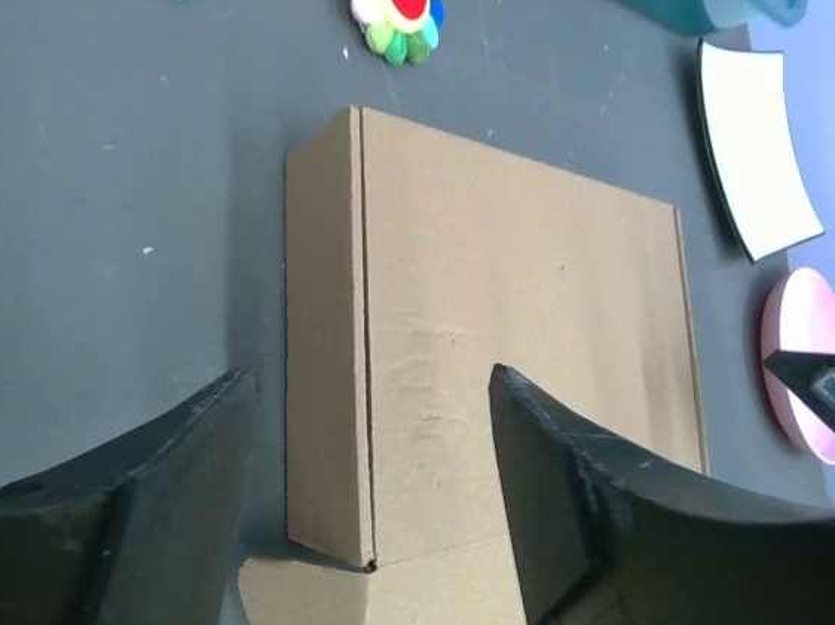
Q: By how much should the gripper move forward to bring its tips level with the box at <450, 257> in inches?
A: approximately 3.9 in
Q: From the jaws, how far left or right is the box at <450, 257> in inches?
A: 1.4 in to the right
